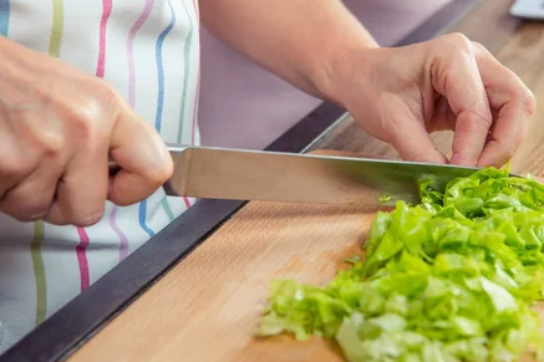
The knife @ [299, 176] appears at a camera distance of 0.875 m.
